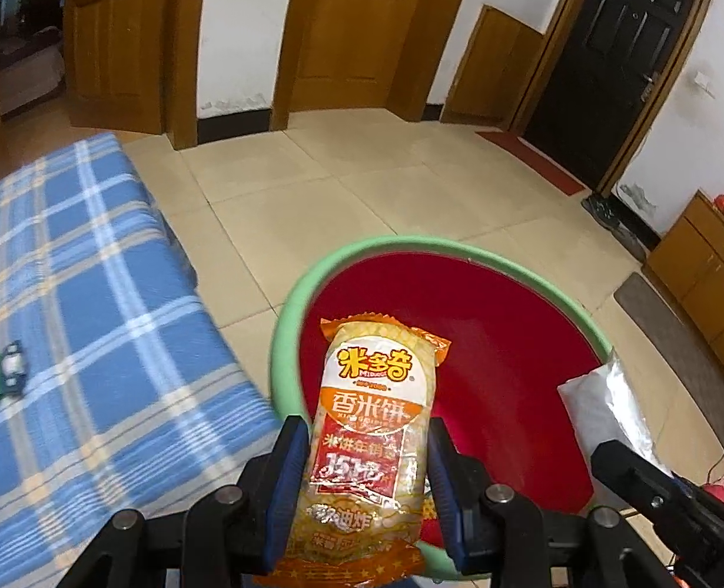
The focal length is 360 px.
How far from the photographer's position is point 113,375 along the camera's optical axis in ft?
0.445

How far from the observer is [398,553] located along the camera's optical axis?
86 mm

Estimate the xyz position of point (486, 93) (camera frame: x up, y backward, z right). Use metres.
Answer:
(1.432, -2.155, 0.850)

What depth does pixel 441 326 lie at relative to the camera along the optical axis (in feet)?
1.077

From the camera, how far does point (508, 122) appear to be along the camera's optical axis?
243.9 centimetres

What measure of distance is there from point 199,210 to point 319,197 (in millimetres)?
421

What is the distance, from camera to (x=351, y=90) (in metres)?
1.872

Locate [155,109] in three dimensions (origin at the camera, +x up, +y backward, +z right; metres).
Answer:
(0.879, -1.318, -0.948)

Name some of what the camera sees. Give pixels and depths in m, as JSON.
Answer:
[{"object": "orange rice-cracker packet", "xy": [371, 445], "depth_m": 0.101}, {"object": "blue checked tablecloth", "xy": [80, 321], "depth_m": 0.148}]

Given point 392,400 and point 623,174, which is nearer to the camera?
point 392,400

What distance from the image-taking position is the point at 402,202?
4.439 ft

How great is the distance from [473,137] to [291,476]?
7.942ft

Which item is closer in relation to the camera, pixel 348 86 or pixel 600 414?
pixel 600 414

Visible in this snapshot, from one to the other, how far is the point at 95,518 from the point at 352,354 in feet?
0.415

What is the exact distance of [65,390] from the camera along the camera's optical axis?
0.123 m

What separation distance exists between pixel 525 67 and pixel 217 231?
243.1cm

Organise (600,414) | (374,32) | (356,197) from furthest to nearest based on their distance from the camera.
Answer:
(374,32)
(356,197)
(600,414)

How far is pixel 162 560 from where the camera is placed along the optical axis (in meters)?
0.056
